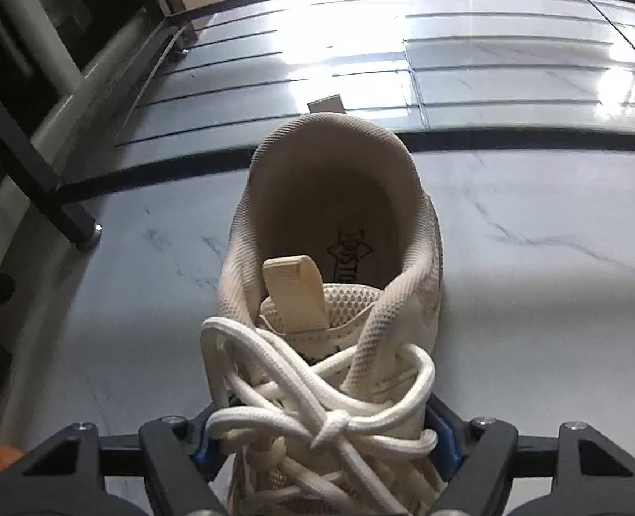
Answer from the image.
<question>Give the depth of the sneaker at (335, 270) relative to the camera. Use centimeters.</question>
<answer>15.6 cm or so.</answer>
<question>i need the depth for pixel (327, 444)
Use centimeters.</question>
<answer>Around 9.1 cm.</answer>
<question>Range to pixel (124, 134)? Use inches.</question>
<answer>Somewhere near 14.9 in.</answer>
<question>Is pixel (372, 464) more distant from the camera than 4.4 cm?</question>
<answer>yep</answer>
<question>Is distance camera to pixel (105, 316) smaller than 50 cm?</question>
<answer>yep</answer>
